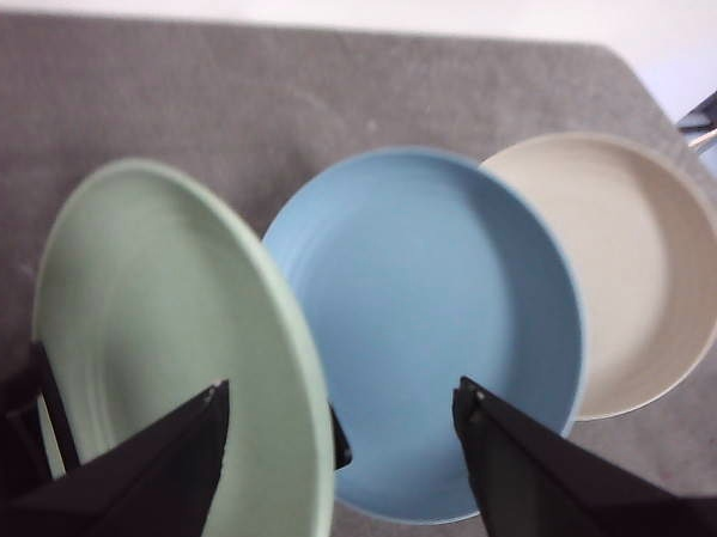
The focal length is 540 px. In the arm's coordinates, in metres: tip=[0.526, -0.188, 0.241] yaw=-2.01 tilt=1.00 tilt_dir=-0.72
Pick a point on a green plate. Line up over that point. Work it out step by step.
Green plate: at (155, 323)
Where the gripper would land: (276, 459)
Error right in the picture: about -0.044 m
Error up in the picture: about 0.070 m
Picture right, in the arm's axes = (cos(yaw), sin(yaw)) = (cos(-2.01), sin(-2.01)) = (-0.425, -0.905)
Picture up, in the arm's axes = (-sin(yaw), cos(yaw)) = (0.905, -0.425)
Move = error right * picture right + error up * picture up = -0.044 * (-0.425, -0.905) + 0.070 * (0.905, -0.425) = (0.082, 0.010) m
New position = tip + move = (0.526, -0.188) + (0.082, 0.010) = (0.608, -0.178) m
Length of the move = sqrt(0.082^2 + 0.010^2) = 0.083 m
Already lined up (within 0.02 m)? 0.083 >= 0.02, so no
